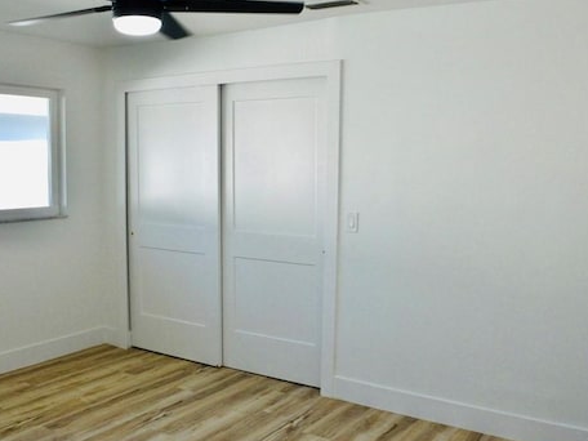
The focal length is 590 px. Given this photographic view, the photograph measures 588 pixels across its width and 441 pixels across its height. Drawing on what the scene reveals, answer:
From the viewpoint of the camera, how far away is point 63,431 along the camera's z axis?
3.27 meters

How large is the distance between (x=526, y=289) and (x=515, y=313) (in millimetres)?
150

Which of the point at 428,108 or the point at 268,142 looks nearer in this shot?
the point at 428,108

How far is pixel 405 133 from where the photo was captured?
3.43 meters

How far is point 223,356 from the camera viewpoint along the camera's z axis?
14.2 feet

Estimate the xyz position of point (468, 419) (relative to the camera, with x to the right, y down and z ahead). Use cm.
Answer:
(98, 112, 334)

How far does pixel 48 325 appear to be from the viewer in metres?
4.43

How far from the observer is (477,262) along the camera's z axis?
3.27m

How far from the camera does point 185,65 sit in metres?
4.25

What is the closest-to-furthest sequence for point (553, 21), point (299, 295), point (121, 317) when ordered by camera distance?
point (553, 21) → point (299, 295) → point (121, 317)

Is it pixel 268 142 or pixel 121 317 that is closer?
pixel 268 142

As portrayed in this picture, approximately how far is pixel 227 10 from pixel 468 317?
212cm

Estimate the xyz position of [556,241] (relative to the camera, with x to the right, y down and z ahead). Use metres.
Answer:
(1.36, 0.11, 3.06)

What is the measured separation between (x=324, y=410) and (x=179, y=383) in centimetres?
105

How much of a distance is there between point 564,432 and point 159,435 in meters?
2.15

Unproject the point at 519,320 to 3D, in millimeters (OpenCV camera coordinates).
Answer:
(1209, 537, 3183)

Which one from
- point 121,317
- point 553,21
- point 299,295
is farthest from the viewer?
point 121,317

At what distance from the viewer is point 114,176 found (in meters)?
4.74

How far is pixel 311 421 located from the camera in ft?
11.3

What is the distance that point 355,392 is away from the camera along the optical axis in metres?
3.70

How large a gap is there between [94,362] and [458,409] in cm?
262

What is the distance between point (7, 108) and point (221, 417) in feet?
8.31

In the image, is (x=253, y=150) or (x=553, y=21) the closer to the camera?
(x=553, y=21)
